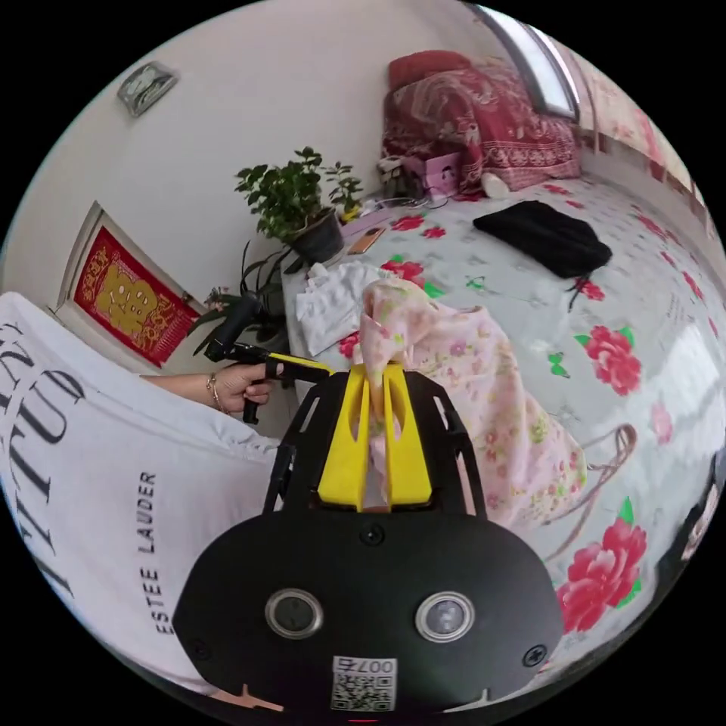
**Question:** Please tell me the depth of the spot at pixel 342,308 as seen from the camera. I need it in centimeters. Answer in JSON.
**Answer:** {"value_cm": 51.6}

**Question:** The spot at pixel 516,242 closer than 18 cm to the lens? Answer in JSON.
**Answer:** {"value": false}

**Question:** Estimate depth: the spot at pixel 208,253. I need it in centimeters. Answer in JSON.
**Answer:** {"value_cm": 92.7}

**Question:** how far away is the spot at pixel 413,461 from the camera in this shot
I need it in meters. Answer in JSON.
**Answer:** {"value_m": 0.067}

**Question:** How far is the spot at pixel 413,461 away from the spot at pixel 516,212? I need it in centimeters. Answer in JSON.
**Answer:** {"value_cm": 77.4}

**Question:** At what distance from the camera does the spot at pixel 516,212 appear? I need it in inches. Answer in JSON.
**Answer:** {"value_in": 17.3}

